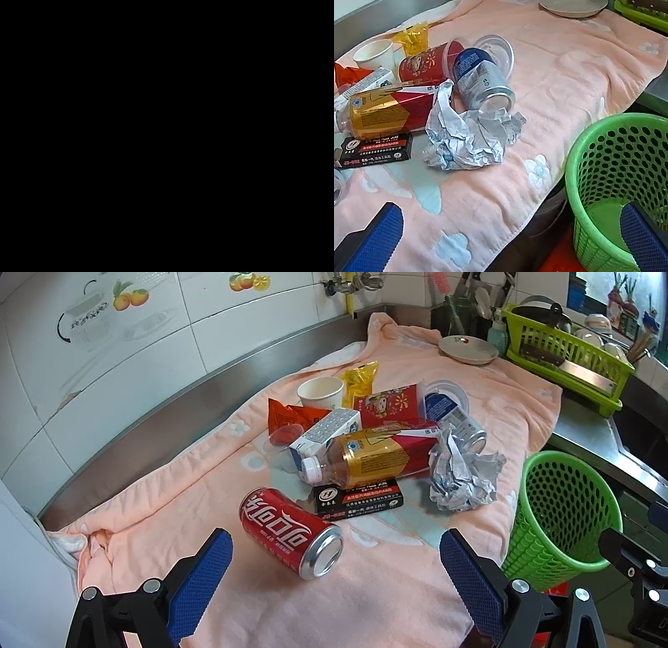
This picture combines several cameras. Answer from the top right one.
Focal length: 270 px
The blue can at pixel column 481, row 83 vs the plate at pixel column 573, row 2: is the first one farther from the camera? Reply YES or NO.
NO

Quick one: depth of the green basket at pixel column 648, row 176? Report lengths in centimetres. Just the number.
48

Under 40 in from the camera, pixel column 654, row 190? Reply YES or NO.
YES

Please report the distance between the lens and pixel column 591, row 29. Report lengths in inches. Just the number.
22

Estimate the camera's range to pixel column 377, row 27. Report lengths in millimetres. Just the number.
572

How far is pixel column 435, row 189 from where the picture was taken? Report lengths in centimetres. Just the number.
31

